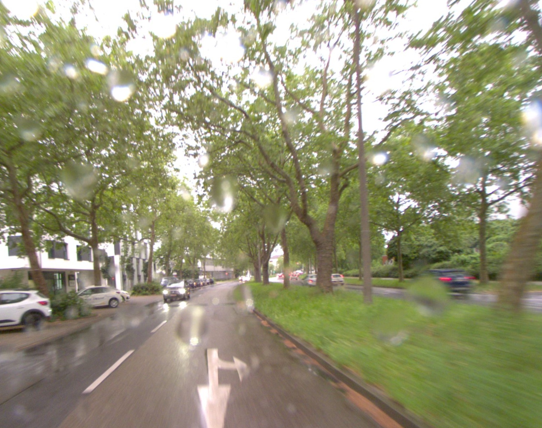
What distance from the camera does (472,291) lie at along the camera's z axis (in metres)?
20.3

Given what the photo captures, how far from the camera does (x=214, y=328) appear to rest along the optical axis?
33.6 feet

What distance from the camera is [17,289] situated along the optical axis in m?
11.9

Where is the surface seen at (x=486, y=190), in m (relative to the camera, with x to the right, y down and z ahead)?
(13.76, -1.15, 26.17)

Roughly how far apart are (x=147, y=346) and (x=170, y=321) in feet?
15.9

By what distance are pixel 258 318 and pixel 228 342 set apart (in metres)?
4.70

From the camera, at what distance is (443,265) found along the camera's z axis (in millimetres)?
40238

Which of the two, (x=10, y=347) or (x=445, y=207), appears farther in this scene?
(x=445, y=207)

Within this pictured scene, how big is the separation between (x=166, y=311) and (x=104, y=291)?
6.80 m

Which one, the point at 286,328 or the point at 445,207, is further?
the point at 445,207

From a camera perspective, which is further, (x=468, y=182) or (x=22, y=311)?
(x=468, y=182)

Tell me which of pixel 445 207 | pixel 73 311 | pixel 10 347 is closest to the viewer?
pixel 10 347

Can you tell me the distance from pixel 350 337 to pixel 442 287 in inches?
674

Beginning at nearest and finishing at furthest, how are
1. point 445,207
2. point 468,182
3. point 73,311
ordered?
1. point 73,311
2. point 468,182
3. point 445,207

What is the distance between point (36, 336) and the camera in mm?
9374

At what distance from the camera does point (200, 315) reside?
1392 cm

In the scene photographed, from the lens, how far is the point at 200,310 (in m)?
16.2

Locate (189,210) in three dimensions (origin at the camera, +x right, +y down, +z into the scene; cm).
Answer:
(-961, -51, 3802)

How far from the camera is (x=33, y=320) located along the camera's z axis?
9.85 meters

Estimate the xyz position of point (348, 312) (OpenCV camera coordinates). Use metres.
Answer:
(2.17, 2.91, 9.99)

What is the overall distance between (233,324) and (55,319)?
8380mm

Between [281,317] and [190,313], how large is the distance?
609cm

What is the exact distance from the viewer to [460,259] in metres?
38.9
